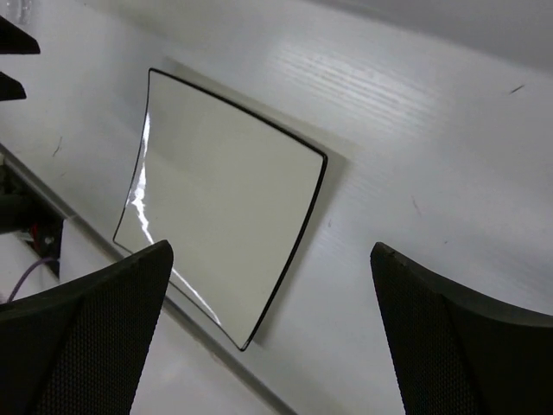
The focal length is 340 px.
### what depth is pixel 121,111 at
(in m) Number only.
0.403

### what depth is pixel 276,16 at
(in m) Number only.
0.284

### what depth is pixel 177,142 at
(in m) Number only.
0.365

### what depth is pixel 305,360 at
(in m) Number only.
0.327

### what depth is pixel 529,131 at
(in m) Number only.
0.211

